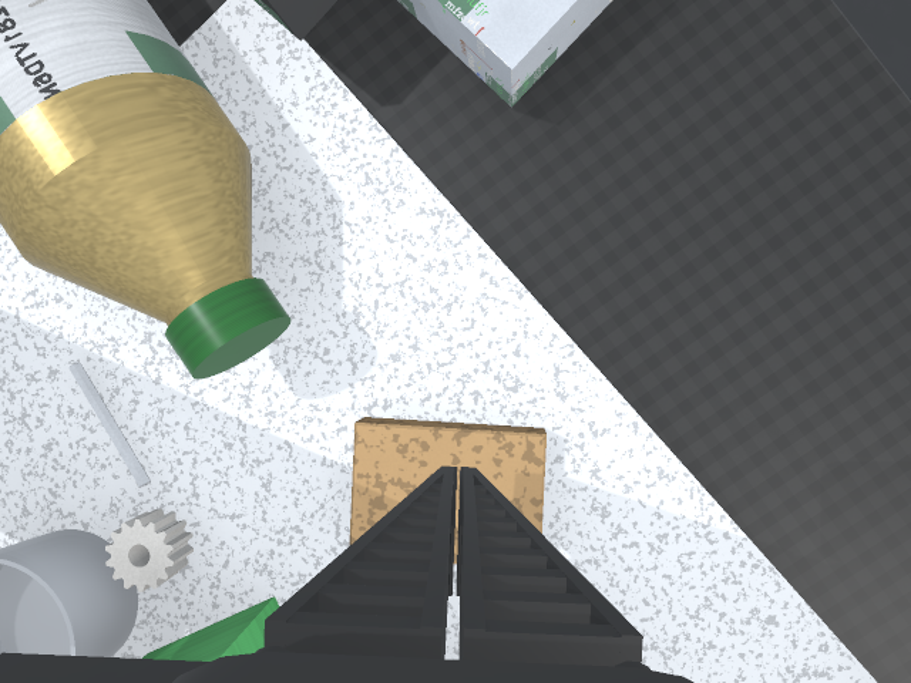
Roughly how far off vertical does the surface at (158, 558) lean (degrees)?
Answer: ~89°.
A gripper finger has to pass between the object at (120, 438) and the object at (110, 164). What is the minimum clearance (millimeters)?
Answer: ~39 millimetres.
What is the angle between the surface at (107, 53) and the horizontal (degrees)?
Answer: ~44°.
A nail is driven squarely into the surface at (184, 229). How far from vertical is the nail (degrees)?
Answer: ~45°.
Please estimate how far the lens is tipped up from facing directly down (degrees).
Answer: ~5°.
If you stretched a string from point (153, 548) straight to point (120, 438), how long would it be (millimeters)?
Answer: ~38 millimetres.
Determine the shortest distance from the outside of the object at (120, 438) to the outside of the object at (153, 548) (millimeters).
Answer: ~9 millimetres.
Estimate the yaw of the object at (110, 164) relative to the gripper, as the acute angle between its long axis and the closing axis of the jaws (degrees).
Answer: ~53°.
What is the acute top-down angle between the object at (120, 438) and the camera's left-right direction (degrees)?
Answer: ~58°.
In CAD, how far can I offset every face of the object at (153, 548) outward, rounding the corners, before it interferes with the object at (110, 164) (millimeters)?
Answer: ~58 millimetres.
